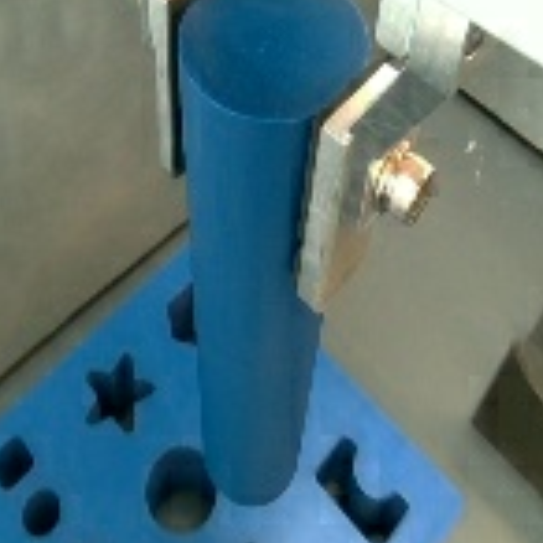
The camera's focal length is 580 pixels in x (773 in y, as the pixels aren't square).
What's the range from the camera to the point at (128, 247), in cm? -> 49.6 cm.
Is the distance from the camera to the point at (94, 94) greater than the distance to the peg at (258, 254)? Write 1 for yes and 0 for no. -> 1
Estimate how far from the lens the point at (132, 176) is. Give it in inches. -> 19.4 in.
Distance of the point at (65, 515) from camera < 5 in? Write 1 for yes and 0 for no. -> 0
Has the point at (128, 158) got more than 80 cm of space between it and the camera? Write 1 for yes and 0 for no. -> 0
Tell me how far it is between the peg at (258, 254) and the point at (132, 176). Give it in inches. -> 14.9 in.
